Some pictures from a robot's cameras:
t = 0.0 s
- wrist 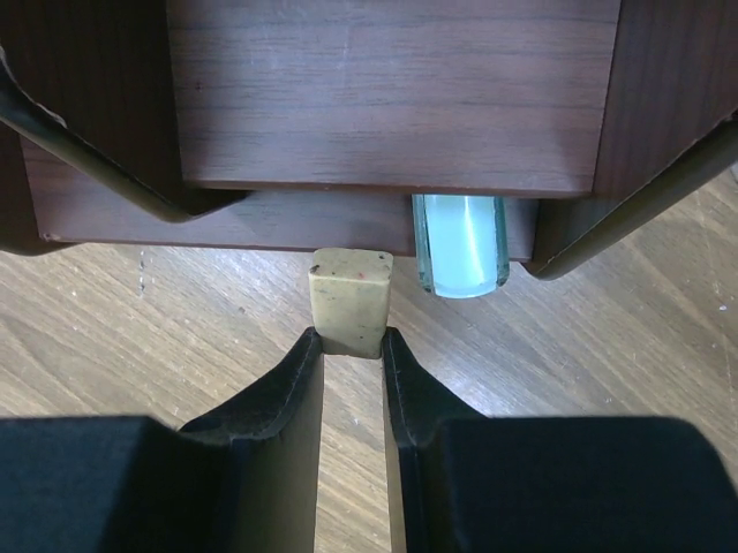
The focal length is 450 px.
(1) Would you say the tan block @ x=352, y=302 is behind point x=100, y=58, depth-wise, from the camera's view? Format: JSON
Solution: {"estimate": true}
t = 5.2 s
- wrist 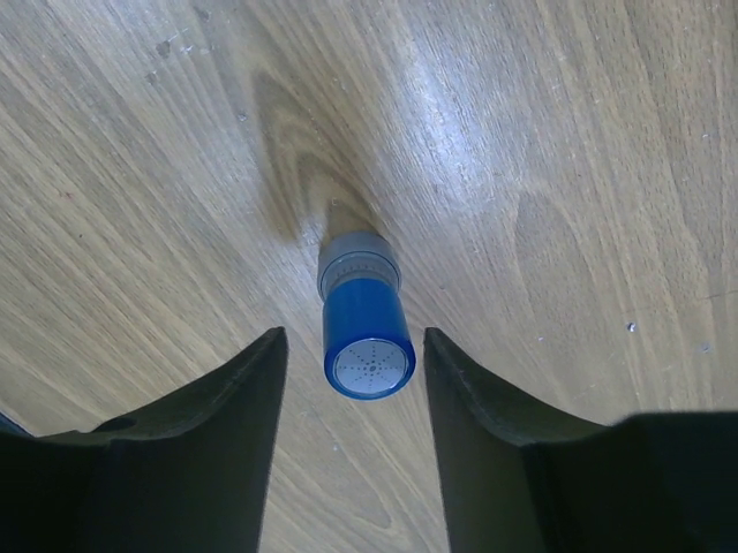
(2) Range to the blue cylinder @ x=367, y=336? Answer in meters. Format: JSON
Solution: {"estimate_m": 0.128}
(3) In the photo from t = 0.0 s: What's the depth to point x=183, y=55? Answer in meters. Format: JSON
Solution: {"estimate_m": 0.095}
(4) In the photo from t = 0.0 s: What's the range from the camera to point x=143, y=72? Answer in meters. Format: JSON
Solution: {"estimate_m": 0.087}
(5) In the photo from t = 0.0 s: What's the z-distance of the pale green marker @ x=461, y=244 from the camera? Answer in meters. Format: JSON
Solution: {"estimate_m": 0.130}
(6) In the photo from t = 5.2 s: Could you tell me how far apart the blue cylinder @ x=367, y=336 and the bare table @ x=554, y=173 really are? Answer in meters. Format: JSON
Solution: {"estimate_m": 0.104}
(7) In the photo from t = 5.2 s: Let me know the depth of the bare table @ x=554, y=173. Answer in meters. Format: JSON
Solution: {"estimate_m": 0.175}
